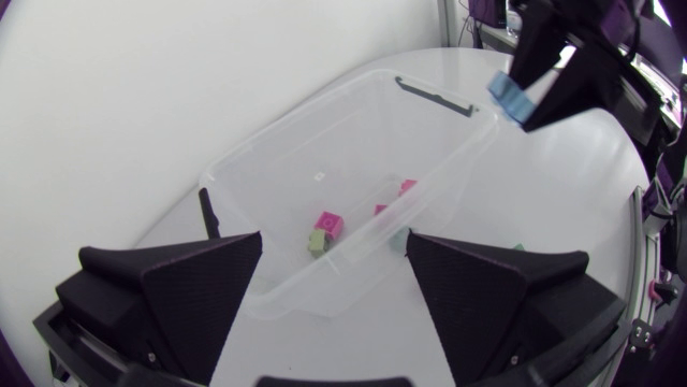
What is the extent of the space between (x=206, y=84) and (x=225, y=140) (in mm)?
154

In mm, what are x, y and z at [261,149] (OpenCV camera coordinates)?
(-84, -30, 275)

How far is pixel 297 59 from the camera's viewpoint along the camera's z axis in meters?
0.630

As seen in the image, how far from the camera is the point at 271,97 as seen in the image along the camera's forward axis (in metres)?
0.622

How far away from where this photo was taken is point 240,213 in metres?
0.282

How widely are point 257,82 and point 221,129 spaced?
15.1 centimetres

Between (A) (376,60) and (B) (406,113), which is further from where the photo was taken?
(A) (376,60)

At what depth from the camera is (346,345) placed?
0.243 metres

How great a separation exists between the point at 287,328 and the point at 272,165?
0.709 feet

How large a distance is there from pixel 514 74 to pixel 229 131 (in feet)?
1.951

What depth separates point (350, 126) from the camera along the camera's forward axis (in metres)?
0.324

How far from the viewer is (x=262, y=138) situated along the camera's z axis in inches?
10.66

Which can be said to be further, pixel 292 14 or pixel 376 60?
pixel 376 60

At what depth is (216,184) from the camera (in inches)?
10.04

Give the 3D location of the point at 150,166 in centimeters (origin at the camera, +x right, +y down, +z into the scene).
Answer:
(-42.0, -2.1, 44.6)

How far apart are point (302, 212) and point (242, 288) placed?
0.862ft

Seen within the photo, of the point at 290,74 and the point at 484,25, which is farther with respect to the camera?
the point at 484,25

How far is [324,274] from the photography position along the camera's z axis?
0.144 m

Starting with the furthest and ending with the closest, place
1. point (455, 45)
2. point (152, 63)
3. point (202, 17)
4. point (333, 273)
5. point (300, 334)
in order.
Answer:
point (455, 45) > point (202, 17) > point (152, 63) > point (300, 334) > point (333, 273)

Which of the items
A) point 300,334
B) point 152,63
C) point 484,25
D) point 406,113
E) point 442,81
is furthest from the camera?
point 484,25

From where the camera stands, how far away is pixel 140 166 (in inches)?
16.74

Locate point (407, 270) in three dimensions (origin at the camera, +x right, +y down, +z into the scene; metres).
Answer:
(0.097, 0.125, 0.292)

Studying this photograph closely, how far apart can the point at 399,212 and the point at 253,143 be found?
7.29 inches
